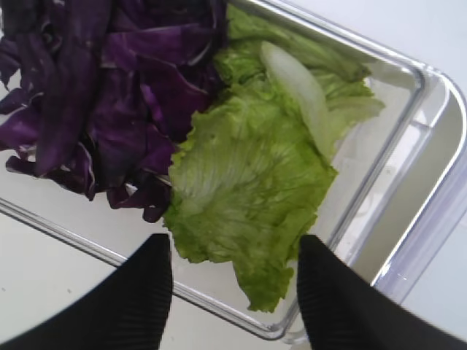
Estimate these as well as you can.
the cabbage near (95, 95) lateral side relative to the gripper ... left
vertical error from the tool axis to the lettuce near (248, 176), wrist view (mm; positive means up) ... 3
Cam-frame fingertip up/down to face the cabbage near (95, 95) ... up
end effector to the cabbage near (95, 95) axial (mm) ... 79
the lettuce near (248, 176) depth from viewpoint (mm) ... 178
